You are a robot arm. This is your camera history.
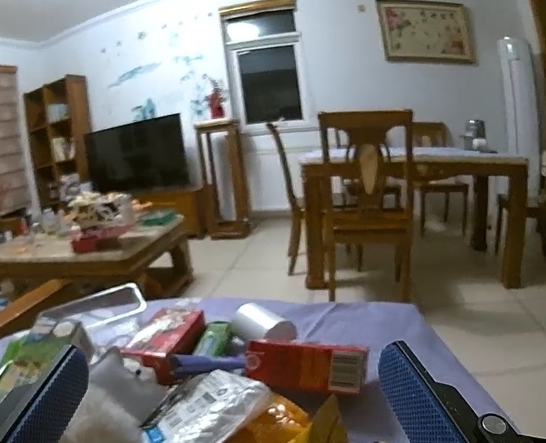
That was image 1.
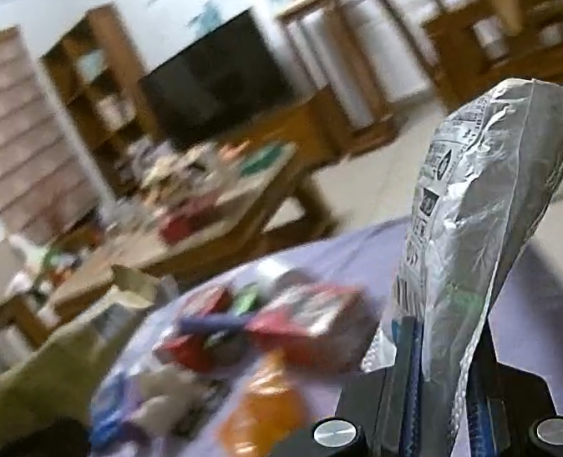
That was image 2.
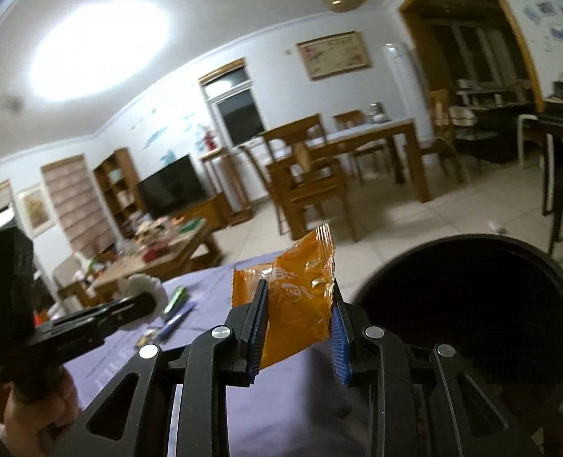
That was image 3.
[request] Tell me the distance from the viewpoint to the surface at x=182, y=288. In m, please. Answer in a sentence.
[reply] By my estimate, the surface at x=182, y=288 is 0.44 m from the camera.
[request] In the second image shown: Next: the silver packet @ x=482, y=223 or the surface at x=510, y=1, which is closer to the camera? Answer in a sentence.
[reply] Looking at the silver packet @ x=482, y=223 and the surface at x=510, y=1, the camera sits closer to the silver packet @ x=482, y=223.
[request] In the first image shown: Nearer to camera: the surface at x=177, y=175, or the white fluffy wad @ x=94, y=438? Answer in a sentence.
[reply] Between the surface at x=177, y=175 and the white fluffy wad @ x=94, y=438, the one closer to the camera is the white fluffy wad @ x=94, y=438.
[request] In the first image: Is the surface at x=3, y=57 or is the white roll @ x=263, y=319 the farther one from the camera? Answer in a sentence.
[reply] Of the pair the surface at x=3, y=57 and the white roll @ x=263, y=319, the one farther out is the surface at x=3, y=57.
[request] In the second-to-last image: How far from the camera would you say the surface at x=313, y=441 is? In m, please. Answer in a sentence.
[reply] The surface at x=313, y=441 has a depth from the camera of 0.07 m.
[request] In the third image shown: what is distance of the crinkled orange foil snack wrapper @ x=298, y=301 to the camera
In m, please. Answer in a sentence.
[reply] From where the picture was taken, the crinkled orange foil snack wrapper @ x=298, y=301 is about 0.11 m away.
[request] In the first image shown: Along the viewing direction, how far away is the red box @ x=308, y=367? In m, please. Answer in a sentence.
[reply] The estimated depth of the red box @ x=308, y=367 from the camera is 0.22 m.
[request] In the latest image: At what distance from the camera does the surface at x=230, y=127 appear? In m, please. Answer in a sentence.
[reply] From where the picture was taken, the surface at x=230, y=127 is about 3.42 m away.
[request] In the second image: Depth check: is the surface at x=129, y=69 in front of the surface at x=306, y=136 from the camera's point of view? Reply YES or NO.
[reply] NO
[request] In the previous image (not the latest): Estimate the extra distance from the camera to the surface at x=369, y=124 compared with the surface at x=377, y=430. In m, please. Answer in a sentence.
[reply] The surface at x=369, y=124 is farther from the camera than the surface at x=377, y=430 by 3.41 m.
